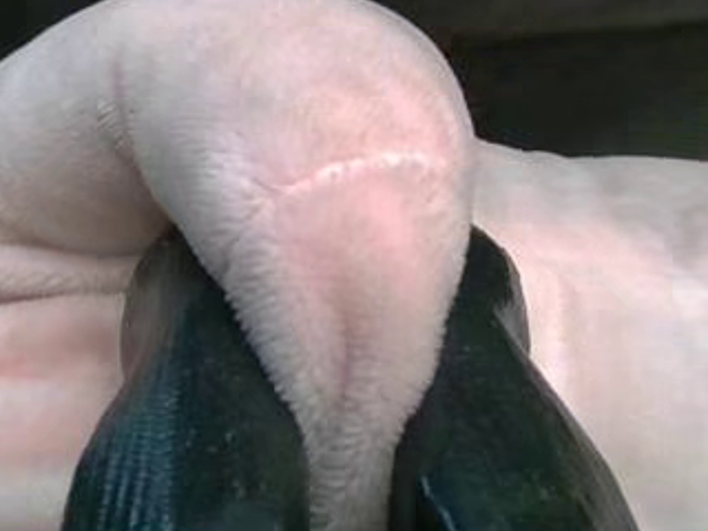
Q: What is the depth value of the pillow @ (282, 138)?
A. 3.3 centimeters B. 6.8 centimeters C. 14.0 centimeters
A: B
Q: Estimate the distance from the camera to pixel (259, 341).
A. 12.6 centimeters B. 6.3 centimeters
A: B
Q: What's the as-the-crow-flies distance from pixel (259, 341) to the pillow @ (282, 138)?
A: 1.6 centimeters
Q: Depth to pixel (514, 317), please.
A. 3.5 centimeters B. 15.0 centimeters C. 31.0 centimeters D. 7.2 centimeters
A: D
